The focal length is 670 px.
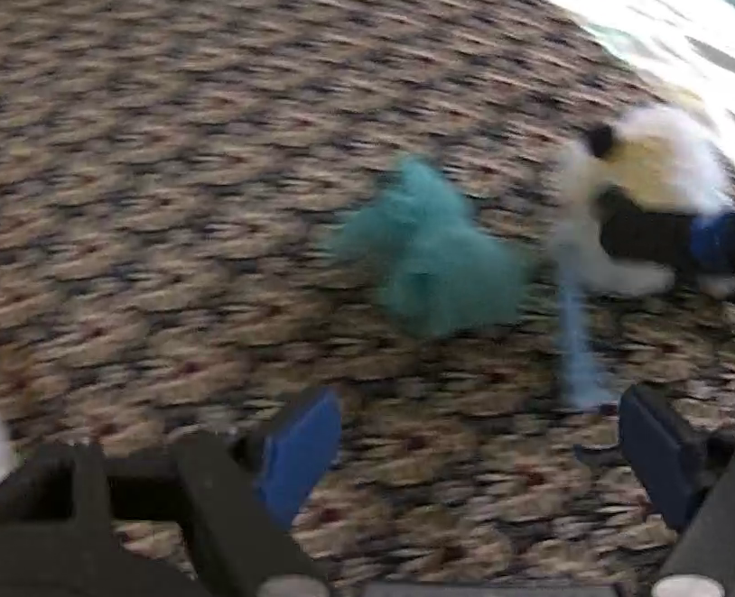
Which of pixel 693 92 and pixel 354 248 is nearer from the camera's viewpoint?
pixel 354 248

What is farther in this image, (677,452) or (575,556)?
(575,556)

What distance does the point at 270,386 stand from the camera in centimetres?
30.1

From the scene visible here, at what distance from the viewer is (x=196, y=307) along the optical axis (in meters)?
0.323

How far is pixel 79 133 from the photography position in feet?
1.270

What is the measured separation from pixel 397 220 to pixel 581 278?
0.300 feet

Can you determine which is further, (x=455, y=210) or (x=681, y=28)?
(x=681, y=28)

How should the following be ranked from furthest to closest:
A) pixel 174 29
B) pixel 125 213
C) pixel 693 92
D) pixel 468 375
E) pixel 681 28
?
pixel 681 28
pixel 693 92
pixel 174 29
pixel 125 213
pixel 468 375

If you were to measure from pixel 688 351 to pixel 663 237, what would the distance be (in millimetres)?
161

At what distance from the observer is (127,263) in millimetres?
336

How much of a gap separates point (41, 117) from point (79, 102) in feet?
0.092

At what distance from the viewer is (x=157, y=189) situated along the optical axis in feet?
1.190

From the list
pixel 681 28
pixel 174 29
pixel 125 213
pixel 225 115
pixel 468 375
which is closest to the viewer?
pixel 468 375

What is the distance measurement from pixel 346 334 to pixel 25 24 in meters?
0.376

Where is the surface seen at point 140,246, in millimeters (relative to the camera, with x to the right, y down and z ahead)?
(-121, -25, 341)

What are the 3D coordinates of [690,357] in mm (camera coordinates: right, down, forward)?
(160, 32, 310)

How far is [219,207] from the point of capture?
0.356m

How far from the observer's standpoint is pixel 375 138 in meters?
0.389

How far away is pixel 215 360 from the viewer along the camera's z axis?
30.8 centimetres

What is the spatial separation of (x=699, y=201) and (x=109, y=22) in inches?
16.62

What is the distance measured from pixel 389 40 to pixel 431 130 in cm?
9.5

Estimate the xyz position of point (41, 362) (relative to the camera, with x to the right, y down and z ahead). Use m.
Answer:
(-0.161, 0.034, 0.303)

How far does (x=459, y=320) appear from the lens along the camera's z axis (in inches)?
11.50
